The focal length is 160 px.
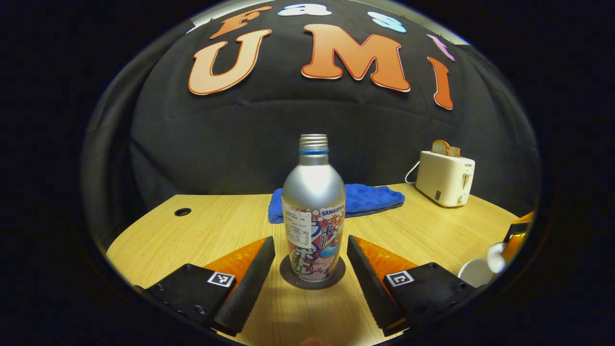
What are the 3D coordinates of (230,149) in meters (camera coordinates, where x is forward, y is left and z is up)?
(0.394, 0.217, 0.083)

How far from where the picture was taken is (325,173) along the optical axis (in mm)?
117

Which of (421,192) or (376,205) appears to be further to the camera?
(421,192)

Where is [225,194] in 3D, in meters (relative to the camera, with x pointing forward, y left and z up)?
(0.449, 0.269, -0.073)

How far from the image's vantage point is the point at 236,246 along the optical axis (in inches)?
8.58

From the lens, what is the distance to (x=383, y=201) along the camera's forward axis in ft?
1.07

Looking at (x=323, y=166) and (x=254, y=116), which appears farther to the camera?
(x=254, y=116)

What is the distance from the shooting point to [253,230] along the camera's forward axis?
274mm

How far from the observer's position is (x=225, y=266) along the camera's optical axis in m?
0.08

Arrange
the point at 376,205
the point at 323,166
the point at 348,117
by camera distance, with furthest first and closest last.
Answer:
the point at 348,117
the point at 376,205
the point at 323,166

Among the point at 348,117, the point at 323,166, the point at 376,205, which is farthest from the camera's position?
the point at 348,117

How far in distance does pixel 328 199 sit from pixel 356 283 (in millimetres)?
141

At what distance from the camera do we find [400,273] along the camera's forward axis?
0.06 metres

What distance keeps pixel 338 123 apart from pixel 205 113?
39.0cm

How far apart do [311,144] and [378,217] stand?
0.896 feet

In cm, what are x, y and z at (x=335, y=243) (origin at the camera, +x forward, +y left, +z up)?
(12.6, -2.5, -7.0)

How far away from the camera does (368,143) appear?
429mm

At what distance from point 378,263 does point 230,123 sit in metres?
0.45

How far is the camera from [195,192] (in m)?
0.43

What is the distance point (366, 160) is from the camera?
0.45 m

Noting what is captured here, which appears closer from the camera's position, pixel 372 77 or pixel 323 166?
pixel 323 166

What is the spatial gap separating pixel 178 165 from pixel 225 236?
0.36 m

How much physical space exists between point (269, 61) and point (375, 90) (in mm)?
324
